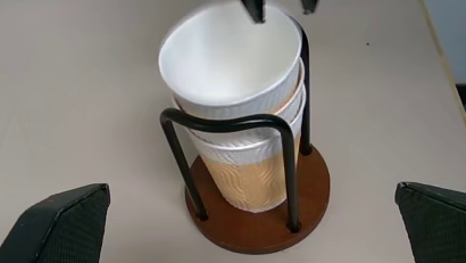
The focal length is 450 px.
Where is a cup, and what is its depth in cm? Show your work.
Pixel: (227, 65)
Endpoints: (160, 68), (299, 51)
Span in the image = sqrt((299 - 160)^2 + (68 - 51)^2) = 140 px
Actual span: about 7.1 cm
Depth = focal length * actual span / span in the image = 450 * 7.1 / 140 = 22.8 cm
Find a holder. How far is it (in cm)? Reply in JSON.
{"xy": [238, 230], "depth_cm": 29.7}
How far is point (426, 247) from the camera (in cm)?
9.0
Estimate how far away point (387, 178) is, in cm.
30.5
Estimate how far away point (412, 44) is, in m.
0.37
